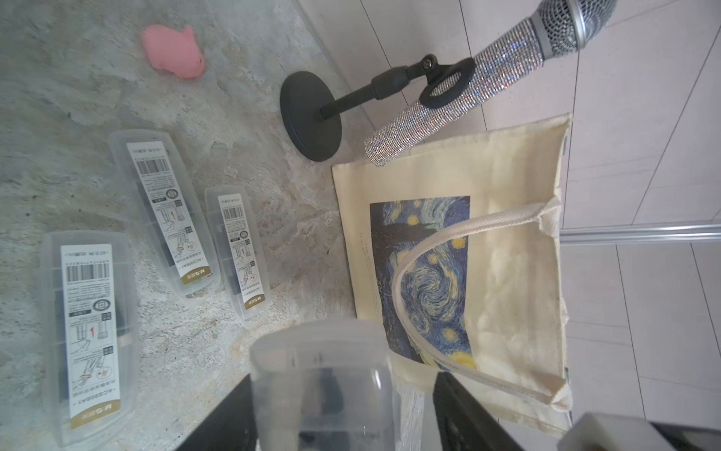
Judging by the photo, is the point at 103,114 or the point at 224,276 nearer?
the point at 103,114

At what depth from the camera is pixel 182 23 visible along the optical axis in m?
0.234

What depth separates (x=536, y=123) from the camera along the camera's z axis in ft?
0.801

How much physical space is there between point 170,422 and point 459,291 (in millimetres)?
301

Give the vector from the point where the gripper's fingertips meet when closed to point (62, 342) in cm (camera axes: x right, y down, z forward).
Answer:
(-18.3, 1.2, 6.4)

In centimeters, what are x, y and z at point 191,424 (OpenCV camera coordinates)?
(-14.2, 15.7, 22.5)

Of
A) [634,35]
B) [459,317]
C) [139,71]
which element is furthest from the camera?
[634,35]

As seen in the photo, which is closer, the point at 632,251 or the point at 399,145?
the point at 399,145

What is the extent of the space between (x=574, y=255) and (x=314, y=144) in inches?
29.78

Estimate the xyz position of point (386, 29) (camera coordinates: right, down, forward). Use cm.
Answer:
(5.7, -30.5, 39.4)

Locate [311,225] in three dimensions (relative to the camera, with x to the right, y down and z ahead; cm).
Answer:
(-5.4, -1.5, 35.6)

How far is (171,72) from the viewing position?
8.63 inches

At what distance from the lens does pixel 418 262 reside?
0.322 metres

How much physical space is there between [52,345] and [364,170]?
339mm

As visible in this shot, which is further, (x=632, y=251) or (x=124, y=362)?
(x=632, y=251)

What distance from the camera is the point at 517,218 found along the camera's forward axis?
0.226 metres

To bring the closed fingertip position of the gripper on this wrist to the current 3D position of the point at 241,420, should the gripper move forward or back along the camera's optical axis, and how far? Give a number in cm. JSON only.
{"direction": "back", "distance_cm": 2.2}

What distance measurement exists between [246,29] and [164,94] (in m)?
0.131

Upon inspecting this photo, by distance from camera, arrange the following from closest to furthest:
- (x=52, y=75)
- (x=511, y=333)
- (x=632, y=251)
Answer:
(x=52, y=75), (x=511, y=333), (x=632, y=251)

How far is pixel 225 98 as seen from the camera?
264 mm

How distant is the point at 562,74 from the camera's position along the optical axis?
385mm

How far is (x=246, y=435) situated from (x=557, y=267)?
0.861 feet

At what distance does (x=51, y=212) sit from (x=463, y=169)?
1.167 ft

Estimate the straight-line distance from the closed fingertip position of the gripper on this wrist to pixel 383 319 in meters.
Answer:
0.314

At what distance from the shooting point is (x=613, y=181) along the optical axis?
521 mm

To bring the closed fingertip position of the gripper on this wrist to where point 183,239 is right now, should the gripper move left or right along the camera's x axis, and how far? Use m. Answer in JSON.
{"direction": "left", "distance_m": 0.141}

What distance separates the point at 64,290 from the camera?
16.0 centimetres
